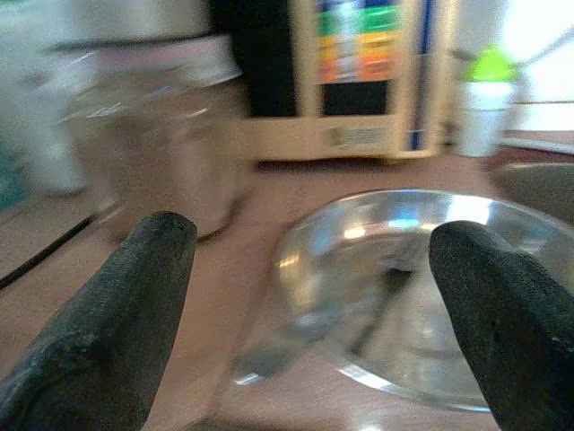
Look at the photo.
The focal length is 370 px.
Depth reading at the point at (99, 220)? In inches, please. Digits only.

11.3

From the camera's point of view, is the point at (56, 189) or the point at (422, 299) farther away?

point at (56, 189)

Using depth, how far is the point at (208, 265) from the point at (422, 299)? In inches, please. Digits only.

5.9

